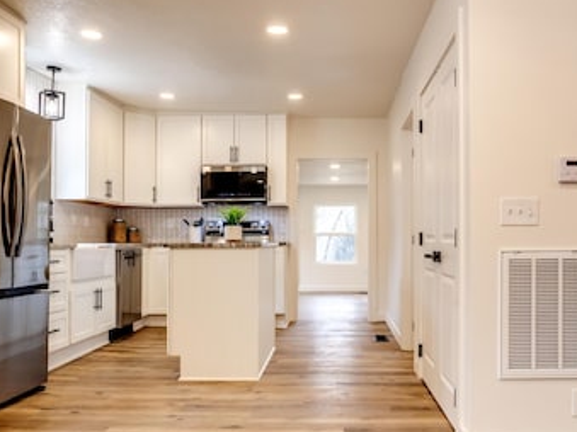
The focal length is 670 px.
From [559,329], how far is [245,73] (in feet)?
11.9

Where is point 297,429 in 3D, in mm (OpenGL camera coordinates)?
(36, -1099, -3519)

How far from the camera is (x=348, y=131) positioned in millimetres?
8245

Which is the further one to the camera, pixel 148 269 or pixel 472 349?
pixel 148 269

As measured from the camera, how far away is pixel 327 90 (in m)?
6.69

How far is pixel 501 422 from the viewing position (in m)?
3.16

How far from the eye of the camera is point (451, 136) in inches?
148

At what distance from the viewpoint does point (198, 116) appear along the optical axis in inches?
305

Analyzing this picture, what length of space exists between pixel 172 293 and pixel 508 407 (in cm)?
238

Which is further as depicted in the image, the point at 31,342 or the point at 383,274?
the point at 383,274

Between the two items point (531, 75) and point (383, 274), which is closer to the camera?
point (531, 75)

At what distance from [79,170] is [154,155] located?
1498 millimetres

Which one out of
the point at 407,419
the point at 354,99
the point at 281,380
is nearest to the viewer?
the point at 407,419

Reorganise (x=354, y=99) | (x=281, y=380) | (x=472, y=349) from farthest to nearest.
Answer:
1. (x=354, y=99)
2. (x=281, y=380)
3. (x=472, y=349)

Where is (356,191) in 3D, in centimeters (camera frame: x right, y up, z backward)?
(133, 50, -1380)

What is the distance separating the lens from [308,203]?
13.8 meters

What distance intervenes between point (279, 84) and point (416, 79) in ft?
5.05

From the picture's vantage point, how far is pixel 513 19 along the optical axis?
3.21 meters

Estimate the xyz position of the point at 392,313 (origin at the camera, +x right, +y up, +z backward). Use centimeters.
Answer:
(111, -106, -759)

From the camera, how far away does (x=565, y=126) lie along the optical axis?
3204 mm

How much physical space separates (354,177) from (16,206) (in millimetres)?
9841

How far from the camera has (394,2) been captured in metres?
4.26

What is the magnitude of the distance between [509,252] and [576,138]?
59cm
